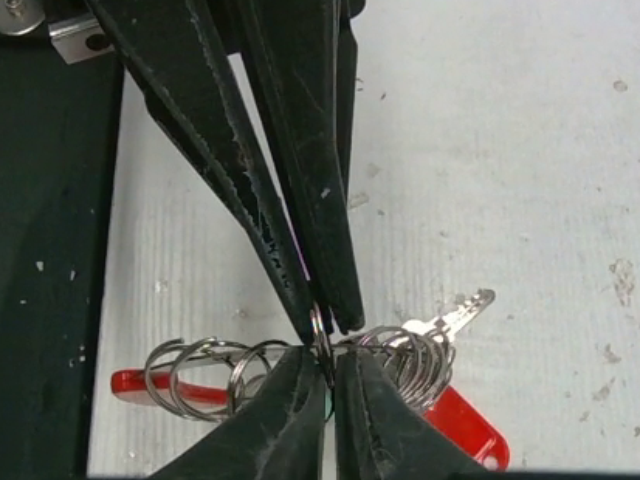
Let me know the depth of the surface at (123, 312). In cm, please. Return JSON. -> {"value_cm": 28.4}
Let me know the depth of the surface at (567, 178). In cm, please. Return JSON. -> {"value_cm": 31.0}
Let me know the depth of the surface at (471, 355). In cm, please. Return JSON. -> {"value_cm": 27.9}
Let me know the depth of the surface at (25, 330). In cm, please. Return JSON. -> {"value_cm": 27.9}
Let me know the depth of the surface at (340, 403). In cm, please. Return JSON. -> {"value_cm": 11.5}
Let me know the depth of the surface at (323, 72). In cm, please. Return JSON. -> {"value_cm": 11.9}
